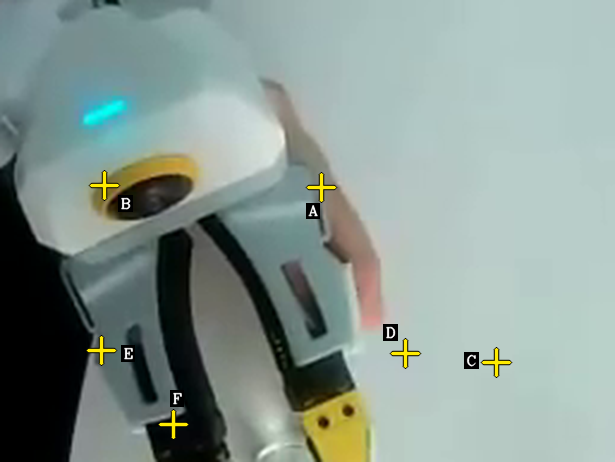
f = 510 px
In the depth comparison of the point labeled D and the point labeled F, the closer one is the point labeled F.
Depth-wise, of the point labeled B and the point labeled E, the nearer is the point labeled B.
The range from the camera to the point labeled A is 18.8 cm.
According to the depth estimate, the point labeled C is 22.8 cm from the camera.
